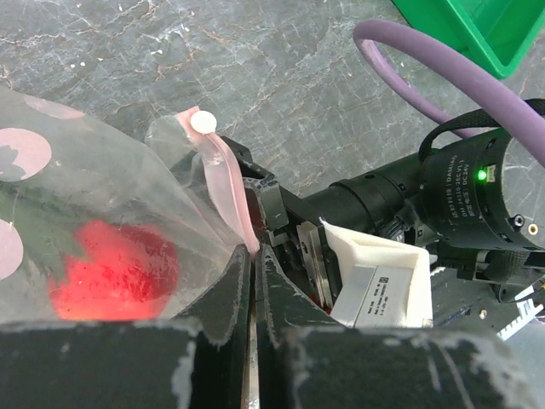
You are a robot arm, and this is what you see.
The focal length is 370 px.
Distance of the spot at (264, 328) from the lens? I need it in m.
0.07 m.
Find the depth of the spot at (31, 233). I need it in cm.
26 cm.
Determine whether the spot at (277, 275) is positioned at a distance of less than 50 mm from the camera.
No.
